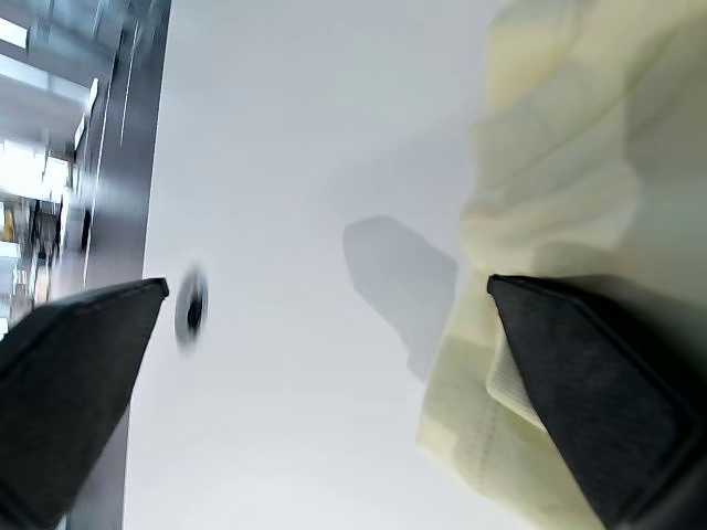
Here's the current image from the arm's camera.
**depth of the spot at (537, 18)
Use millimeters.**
98 millimeters

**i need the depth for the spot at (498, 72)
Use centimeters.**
10.6 centimeters

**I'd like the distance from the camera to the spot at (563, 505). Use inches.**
3.0 inches

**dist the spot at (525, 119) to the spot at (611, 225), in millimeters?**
40 millimeters

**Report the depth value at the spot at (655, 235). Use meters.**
0.072 meters

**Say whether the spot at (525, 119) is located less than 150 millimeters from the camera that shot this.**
yes

